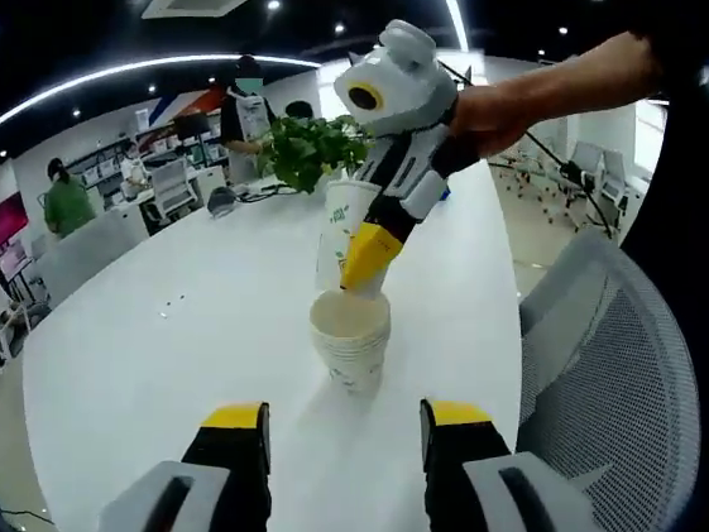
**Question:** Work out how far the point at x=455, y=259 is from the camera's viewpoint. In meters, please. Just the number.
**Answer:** 0.507

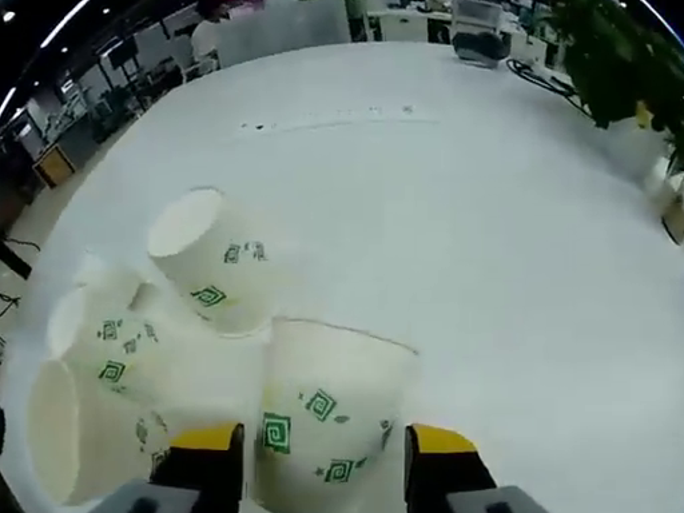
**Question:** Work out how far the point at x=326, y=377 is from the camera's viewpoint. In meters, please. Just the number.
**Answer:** 0.088

